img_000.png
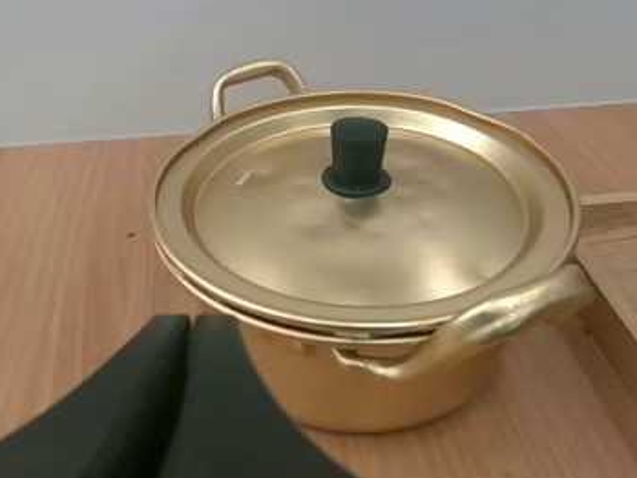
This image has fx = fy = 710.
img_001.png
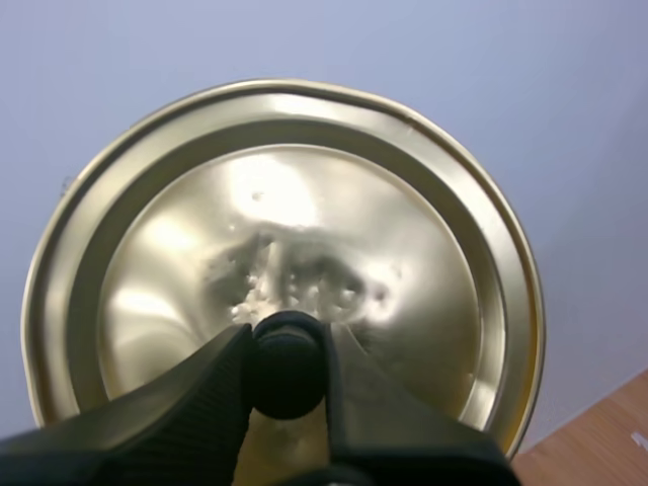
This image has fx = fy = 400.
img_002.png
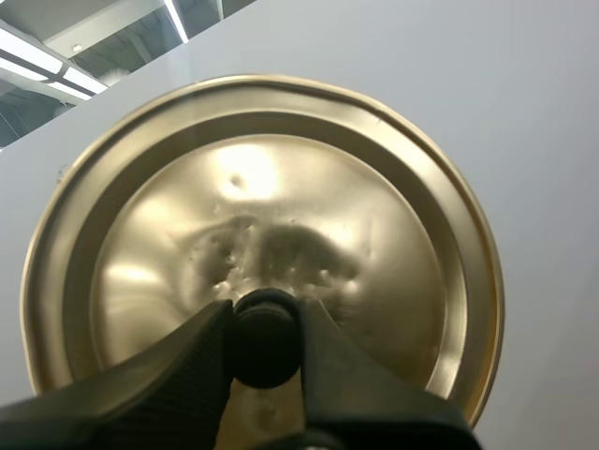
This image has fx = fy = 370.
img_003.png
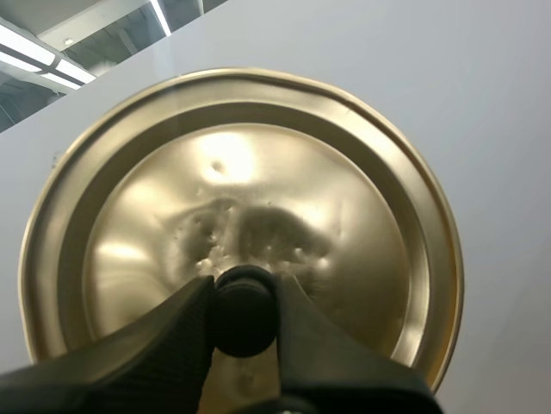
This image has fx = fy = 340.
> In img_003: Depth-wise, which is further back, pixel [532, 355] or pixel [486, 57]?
Pixel [532, 355]
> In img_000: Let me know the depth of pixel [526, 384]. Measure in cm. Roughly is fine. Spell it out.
Thirty-one centimetres
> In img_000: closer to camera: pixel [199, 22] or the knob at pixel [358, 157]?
The knob at pixel [358, 157]
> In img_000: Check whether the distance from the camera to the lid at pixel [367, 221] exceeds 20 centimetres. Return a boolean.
True
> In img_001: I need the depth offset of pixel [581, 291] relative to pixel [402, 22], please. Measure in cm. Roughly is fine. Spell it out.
Thirteen centimetres
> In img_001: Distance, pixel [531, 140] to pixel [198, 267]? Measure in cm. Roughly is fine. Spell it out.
Thirty-six centimetres
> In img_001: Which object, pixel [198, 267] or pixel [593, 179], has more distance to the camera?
Pixel [593, 179]
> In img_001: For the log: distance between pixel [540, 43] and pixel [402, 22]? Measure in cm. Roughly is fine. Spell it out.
Thirteen centimetres
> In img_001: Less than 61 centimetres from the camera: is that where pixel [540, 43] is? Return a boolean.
True
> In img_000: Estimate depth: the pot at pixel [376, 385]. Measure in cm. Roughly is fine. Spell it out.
Twenty-five centimetres
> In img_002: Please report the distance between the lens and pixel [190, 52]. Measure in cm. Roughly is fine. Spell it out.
Thirty-nine centimetres
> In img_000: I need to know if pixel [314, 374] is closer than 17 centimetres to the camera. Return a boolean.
False
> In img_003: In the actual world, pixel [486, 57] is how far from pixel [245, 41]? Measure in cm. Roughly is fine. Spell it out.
Twenty-nine centimetres
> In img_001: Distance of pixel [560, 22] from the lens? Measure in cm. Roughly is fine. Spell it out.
Thirty-six centimetres
